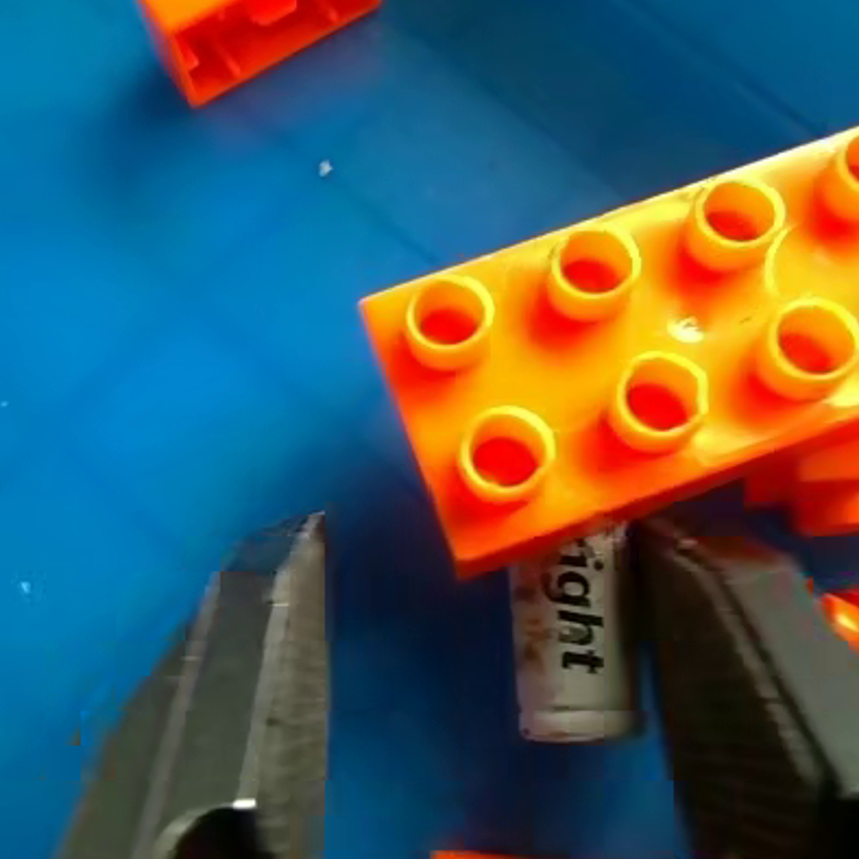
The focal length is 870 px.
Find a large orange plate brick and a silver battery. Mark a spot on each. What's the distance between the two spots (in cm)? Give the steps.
Large orange plate brick: at (718, 336), depth ≈ 8.5 cm
Silver battery: at (576, 637), depth ≈ 8.9 cm
Gap across the image ≈ 3.3 cm
Depth gap = 8.9 - 8.5 = 0.4 cm
Distance = sqrt(gap across the image^2 + depth gap^2) = sqrt(3.3^2 + 0.4^2) = 3.3 cm
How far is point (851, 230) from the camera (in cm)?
8.7
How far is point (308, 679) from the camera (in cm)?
7.7
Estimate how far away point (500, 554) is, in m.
0.084
